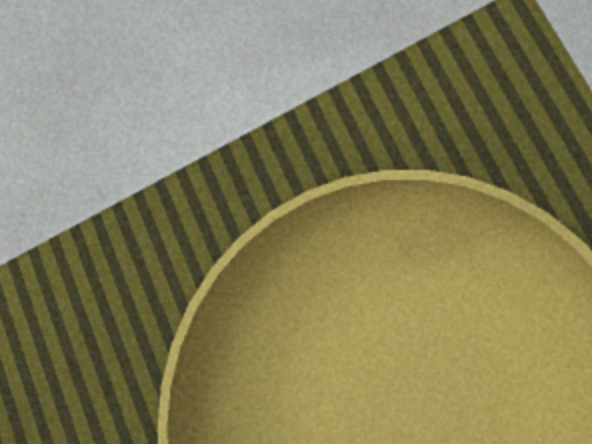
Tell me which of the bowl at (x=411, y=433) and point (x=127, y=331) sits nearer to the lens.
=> Should be the bowl at (x=411, y=433).
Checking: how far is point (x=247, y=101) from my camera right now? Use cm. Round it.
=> Point (x=247, y=101) sits about 26 cm away.
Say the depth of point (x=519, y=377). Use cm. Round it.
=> The camera is 21 cm from point (x=519, y=377).
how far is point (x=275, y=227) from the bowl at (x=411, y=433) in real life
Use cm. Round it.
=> The distance is about 8 cm.
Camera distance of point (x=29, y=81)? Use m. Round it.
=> Around 0.29 m.
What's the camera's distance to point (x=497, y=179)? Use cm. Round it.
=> Estimated at 23 cm.
